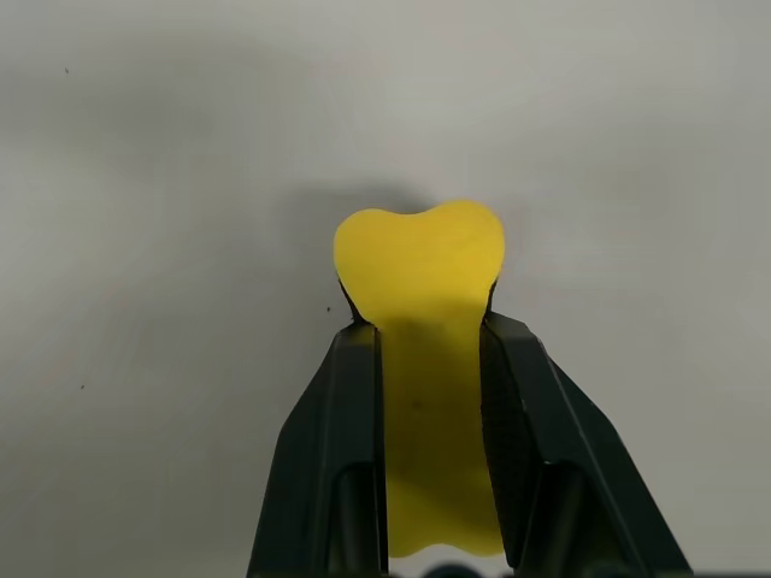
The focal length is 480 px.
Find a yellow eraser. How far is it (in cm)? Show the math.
Position in the image: (419, 252)
Endpoints: (418, 214), (423, 549)
Span in pixels = sqrt((423 - 418)^2 + (549 - 214)^2) = 335 px
Real span: about 6.3 cm
Depth = focal length * real span / span in pixels = 480 * 6.3 / 335 = 9.0 cm
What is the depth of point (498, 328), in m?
0.086
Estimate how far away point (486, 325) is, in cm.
8.8
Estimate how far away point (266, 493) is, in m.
0.060
